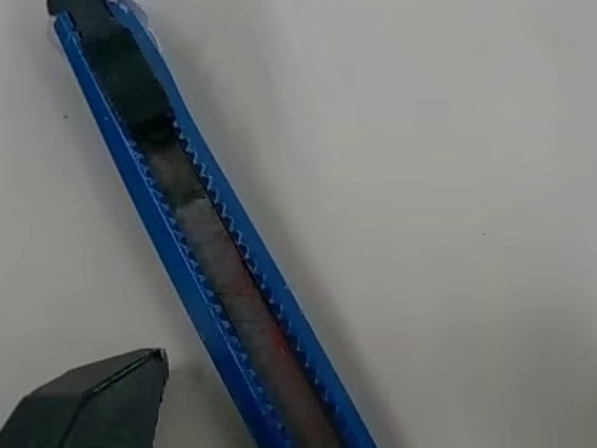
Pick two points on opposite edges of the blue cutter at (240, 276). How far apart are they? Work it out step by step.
Physical size ≈ 1.4 cm
Opposite edges: (186, 306), (270, 260)
Apparent size = √((270 − 186)² + (306 − 260)²) = 96 px
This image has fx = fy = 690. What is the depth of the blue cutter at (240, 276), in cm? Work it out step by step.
Depth = focal length × physical size / apparent size = 690 × 1.4 / 96 = 10.1 cm
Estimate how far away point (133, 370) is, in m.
0.087
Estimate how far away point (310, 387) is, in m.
0.099
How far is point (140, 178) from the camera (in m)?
0.110
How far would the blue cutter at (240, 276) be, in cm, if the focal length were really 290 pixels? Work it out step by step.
Depth = focal length × physical size / apparent size = 290 × 1.4 / 96 = 4.2 cm
